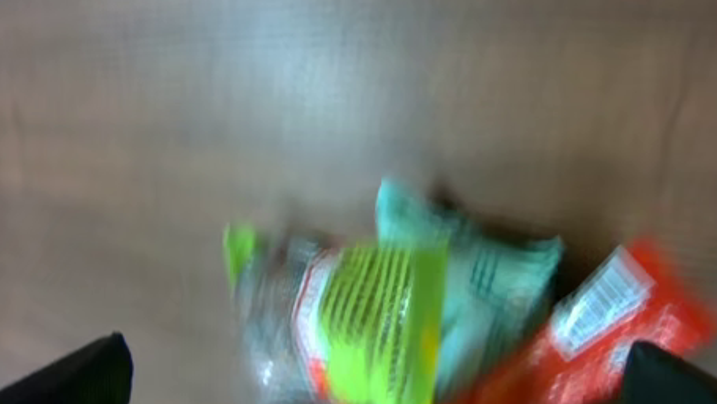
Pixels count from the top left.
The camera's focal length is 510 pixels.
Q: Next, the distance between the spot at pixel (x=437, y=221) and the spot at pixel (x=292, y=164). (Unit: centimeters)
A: They're about 9.1 cm apart.
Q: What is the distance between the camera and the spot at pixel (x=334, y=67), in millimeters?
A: Roughly 247 mm from the viewpoint.
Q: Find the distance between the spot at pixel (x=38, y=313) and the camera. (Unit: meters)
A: The camera is 0.437 m from the spot at pixel (x=38, y=313).
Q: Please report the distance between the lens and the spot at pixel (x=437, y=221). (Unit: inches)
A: Depth: 8.6 in.
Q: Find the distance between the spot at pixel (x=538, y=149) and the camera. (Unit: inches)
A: 8.1 in from the camera.
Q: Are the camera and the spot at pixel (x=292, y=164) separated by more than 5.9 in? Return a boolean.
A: true
